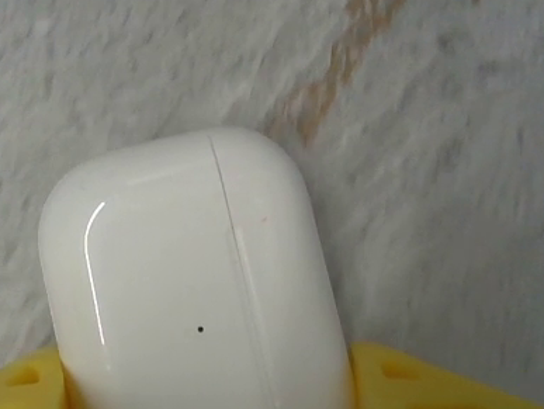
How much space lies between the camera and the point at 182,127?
104 millimetres

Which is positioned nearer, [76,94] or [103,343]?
[103,343]

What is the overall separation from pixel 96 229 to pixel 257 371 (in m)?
0.032

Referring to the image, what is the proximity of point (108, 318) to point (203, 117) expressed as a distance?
43mm

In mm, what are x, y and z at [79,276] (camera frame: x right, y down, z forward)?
(-29, 11, 81)

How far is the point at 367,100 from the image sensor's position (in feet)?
0.368

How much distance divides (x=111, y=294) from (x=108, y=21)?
55mm

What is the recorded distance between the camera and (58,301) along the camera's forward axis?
8.2 centimetres

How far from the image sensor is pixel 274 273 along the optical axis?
0.084 metres

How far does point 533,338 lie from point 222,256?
0.225ft

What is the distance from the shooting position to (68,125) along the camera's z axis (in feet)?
0.327

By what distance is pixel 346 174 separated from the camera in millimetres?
110

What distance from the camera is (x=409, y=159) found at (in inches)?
4.44

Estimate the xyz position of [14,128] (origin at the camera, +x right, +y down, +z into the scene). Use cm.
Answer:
(-4.8, -1.4, 9.8)

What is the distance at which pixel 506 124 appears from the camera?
118 millimetres

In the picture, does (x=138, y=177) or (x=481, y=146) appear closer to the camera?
(x=138, y=177)

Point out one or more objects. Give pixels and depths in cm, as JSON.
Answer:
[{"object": "closed white charging case", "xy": [179, 312], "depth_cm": 8.1}]
